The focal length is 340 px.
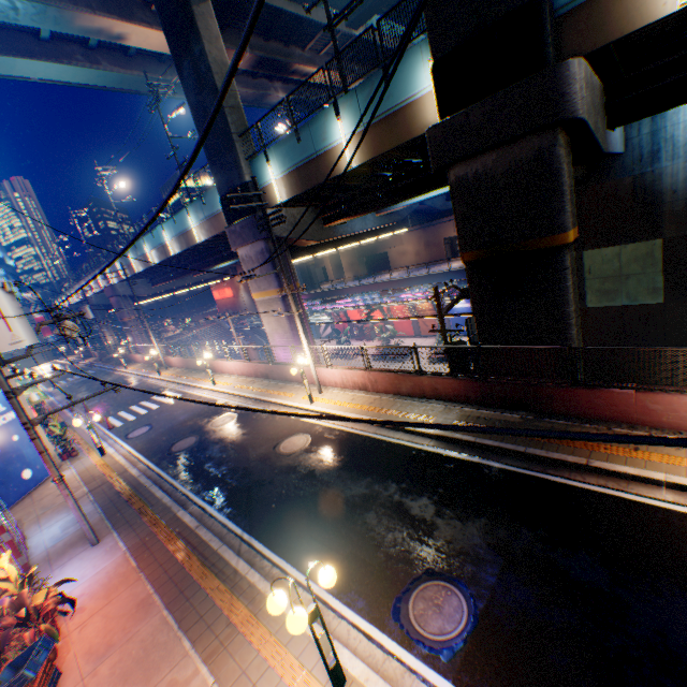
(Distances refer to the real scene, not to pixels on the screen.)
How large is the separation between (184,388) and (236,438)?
12209 millimetres

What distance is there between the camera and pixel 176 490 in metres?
12.4

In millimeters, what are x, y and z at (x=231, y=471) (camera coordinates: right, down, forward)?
(-4110, 4700, 12586)

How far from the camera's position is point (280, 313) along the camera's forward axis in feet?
53.5

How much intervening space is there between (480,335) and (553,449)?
15.9 feet

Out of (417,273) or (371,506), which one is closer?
(371,506)

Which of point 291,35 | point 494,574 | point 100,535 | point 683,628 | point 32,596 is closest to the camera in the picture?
point 683,628

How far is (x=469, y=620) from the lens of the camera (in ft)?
19.6

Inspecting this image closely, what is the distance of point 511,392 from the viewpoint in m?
11.0

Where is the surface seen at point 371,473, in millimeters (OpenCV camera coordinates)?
(859, 3939, 10375)

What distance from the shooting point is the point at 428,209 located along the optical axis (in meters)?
30.9

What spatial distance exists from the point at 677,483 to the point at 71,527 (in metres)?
17.0

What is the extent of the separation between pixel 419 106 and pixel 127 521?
16.8 metres

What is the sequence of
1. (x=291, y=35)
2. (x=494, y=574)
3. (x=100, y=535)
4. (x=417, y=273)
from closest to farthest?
(x=494, y=574) < (x=100, y=535) < (x=291, y=35) < (x=417, y=273)

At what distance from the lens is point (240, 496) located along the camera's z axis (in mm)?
11031

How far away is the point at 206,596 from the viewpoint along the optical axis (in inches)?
299

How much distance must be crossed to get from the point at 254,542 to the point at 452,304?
63.4 feet

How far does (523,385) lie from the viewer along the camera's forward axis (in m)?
10.6

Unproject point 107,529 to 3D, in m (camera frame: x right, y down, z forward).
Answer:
(-7.45, 5.89, 10.87)

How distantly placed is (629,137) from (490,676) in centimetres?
1993

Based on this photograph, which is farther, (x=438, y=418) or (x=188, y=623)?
(x=438, y=418)

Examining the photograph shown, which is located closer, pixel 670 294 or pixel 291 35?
pixel 670 294

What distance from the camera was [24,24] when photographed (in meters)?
19.8
